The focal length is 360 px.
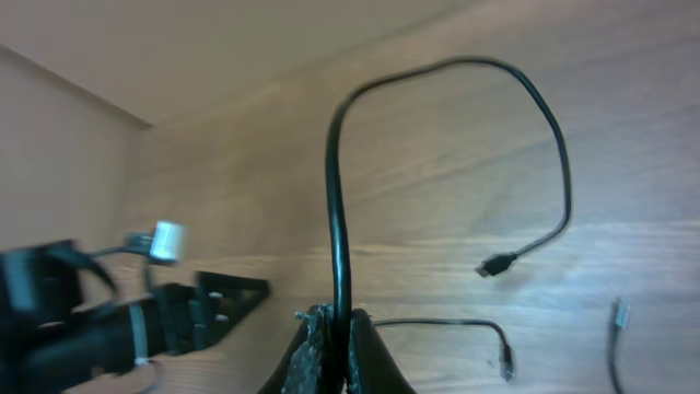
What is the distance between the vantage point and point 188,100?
849mm

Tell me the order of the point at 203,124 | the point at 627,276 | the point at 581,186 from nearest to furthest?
the point at 627,276
the point at 581,186
the point at 203,124

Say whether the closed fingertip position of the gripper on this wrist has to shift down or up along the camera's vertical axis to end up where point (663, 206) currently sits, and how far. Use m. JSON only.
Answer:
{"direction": "up", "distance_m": 0.023}

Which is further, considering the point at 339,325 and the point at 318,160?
the point at 318,160

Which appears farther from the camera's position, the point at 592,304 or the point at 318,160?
the point at 318,160

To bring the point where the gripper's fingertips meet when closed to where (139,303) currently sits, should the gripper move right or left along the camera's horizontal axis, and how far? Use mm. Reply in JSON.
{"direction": "left", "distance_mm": 193}

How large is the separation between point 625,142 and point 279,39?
55.9 centimetres

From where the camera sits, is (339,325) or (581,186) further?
(581,186)

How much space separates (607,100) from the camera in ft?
1.380

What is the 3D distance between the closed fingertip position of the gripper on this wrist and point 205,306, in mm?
262

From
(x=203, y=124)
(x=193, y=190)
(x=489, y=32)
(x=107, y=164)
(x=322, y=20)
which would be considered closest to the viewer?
(x=489, y=32)

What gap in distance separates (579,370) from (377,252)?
264 mm

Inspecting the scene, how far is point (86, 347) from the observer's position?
11.47 inches

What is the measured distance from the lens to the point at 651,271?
353 millimetres

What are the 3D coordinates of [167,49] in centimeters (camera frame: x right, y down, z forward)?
(-35.2, -28.5, 69.2)

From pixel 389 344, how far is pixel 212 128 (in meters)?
0.618

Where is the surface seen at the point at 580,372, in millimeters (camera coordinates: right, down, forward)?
(237, 181, 357)

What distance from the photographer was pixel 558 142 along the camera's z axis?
17.09 inches

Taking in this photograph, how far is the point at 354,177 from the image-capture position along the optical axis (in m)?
0.572

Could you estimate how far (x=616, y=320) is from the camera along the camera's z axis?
0.355 meters

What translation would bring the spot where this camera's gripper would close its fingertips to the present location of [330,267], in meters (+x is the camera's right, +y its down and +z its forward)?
(-0.024, 0.076, 0.447)

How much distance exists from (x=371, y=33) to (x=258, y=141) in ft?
0.984

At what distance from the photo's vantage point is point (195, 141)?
0.838m

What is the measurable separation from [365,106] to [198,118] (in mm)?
473

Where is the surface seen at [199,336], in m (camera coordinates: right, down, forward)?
(-0.132, 0.127, 0.317)

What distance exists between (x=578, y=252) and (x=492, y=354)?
0.148m

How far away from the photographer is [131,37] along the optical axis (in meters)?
0.669
